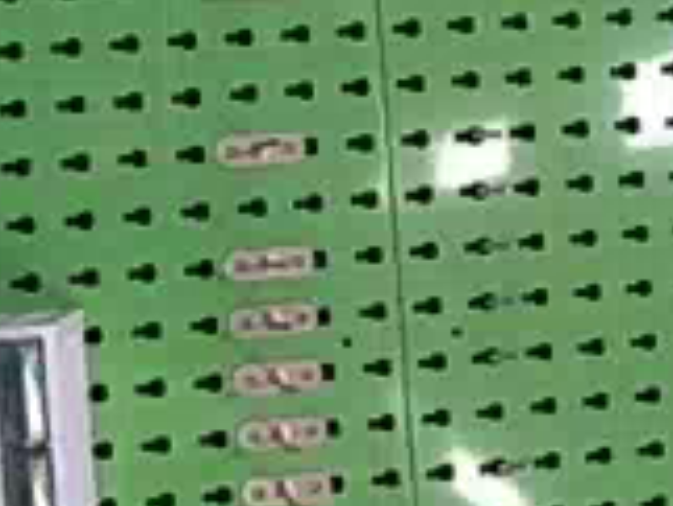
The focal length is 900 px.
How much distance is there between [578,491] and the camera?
2.739ft

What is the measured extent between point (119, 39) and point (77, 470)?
36.3cm

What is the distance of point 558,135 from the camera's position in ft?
2.712

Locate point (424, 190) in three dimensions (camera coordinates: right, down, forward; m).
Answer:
(0.078, -0.057, 0.821)

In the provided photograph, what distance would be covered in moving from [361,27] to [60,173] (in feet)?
0.964

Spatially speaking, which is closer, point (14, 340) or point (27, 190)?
point (14, 340)

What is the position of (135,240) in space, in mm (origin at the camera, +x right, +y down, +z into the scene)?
(-174, -11, 770)

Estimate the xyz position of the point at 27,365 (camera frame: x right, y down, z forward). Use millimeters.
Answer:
(-211, 77, 605)

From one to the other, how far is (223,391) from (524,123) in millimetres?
359

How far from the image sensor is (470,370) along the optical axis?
81.7 centimetres

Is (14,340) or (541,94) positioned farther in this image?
(541,94)

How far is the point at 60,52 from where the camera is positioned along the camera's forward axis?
769 mm

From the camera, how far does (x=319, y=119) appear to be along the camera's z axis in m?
0.793

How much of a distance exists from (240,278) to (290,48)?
206mm

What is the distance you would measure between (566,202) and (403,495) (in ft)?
0.986

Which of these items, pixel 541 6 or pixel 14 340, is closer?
pixel 14 340

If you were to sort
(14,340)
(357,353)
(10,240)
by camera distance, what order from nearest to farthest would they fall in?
1. (14,340)
2. (10,240)
3. (357,353)

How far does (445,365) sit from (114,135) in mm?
354

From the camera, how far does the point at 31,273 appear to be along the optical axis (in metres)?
0.757

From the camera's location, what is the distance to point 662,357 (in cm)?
84.5

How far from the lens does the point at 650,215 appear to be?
84.2 cm

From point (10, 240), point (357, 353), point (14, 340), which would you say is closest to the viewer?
point (14, 340)

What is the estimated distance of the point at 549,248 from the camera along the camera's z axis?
0.828 metres
